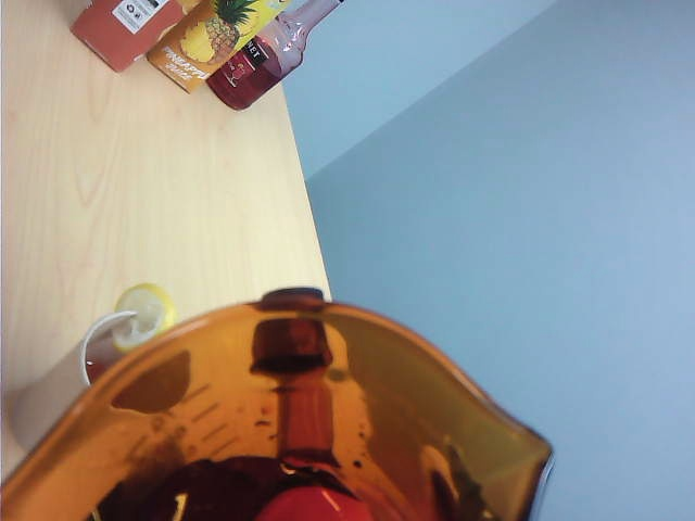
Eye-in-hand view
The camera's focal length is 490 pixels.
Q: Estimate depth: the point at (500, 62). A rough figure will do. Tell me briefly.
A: Depth: 2.3 m.
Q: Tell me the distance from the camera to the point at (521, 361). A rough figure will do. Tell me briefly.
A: Approximately 1.7 m.
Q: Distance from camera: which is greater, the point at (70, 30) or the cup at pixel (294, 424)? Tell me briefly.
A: The point at (70, 30), by depth.
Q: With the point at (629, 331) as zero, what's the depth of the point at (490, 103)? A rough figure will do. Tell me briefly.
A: Something like 0.7 m.
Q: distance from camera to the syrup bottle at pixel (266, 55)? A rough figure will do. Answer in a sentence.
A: The camera is 0.7 m from the syrup bottle at pixel (266, 55).
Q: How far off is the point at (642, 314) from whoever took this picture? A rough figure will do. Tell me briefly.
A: About 1.5 m from the camera.
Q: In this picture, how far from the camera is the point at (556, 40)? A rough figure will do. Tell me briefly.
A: Around 2.2 m.
